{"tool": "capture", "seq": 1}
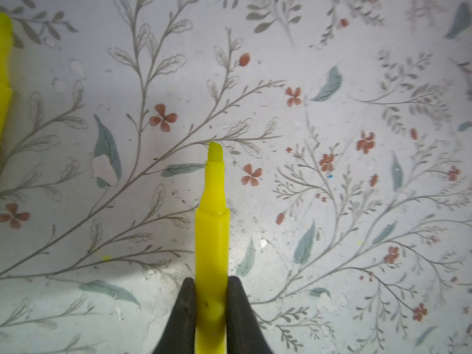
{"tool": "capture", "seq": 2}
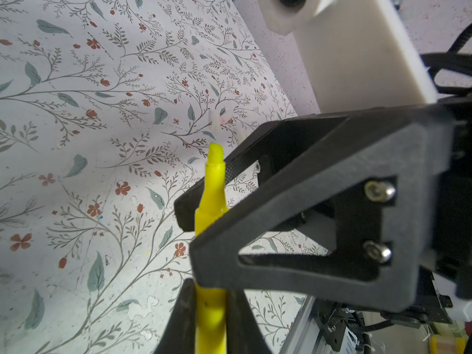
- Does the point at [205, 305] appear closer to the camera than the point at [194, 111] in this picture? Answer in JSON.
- {"estimate": true}
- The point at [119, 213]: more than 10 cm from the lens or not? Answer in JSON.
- {"estimate": true}
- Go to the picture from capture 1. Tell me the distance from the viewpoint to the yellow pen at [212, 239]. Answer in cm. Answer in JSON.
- {"estimate_cm": 8.0}
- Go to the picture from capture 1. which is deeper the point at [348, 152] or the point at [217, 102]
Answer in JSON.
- {"estimate": "point at [348, 152]"}
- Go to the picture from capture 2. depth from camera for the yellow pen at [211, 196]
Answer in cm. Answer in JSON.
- {"estimate_cm": 7.8}
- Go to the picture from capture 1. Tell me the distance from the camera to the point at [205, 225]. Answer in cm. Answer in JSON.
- {"estimate_cm": 7.9}
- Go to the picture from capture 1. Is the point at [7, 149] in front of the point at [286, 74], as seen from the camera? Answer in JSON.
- {"estimate": true}
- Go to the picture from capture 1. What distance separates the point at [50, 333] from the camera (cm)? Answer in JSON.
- {"estimate_cm": 9.8}
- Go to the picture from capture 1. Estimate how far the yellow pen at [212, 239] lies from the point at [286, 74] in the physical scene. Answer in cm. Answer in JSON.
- {"estimate_cm": 10.5}
